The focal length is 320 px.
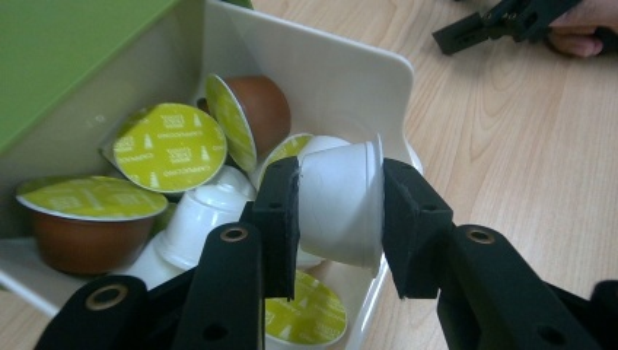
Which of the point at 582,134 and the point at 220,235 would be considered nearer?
the point at 220,235

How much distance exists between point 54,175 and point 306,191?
0.118m

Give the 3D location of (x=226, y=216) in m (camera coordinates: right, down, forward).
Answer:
(-0.037, 0.019, 0.144)

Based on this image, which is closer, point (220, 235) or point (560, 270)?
point (220, 235)

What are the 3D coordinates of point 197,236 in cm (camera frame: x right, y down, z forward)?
(-5.0, 2.7, 14.0)

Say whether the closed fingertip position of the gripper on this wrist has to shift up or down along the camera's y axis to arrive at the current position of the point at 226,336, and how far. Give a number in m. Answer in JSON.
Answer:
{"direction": "down", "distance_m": 0.017}

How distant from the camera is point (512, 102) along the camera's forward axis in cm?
25.5

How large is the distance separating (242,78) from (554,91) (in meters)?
0.256

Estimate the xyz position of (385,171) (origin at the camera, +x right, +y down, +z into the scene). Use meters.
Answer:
(0.024, -0.001, 0.098)

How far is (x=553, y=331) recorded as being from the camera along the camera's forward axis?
48 millimetres

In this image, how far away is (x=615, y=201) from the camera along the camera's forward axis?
0.212 metres

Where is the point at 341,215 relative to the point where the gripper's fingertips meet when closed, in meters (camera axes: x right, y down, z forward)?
(0.000, 0.005, -0.016)

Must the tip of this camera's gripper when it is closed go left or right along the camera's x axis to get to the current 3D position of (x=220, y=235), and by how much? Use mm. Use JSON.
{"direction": "left", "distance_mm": 30}

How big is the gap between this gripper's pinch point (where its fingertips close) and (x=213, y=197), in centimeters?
6.3

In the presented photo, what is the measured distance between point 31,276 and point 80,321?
7.1 centimetres

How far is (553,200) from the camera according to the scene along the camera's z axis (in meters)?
0.215

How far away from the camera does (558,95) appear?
10.06 inches

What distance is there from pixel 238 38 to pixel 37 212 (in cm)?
11.3

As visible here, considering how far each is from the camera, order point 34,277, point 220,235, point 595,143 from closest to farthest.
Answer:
1. point 220,235
2. point 34,277
3. point 595,143

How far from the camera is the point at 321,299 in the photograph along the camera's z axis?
0.141m

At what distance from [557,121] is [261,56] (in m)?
0.234

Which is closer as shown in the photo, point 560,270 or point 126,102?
point 126,102

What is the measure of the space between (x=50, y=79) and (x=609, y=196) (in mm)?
318

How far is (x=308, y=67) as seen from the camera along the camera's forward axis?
15.2 cm

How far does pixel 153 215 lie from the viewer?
0.134 metres

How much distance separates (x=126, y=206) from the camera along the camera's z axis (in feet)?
0.421

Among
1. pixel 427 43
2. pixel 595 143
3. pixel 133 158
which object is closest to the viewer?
pixel 133 158
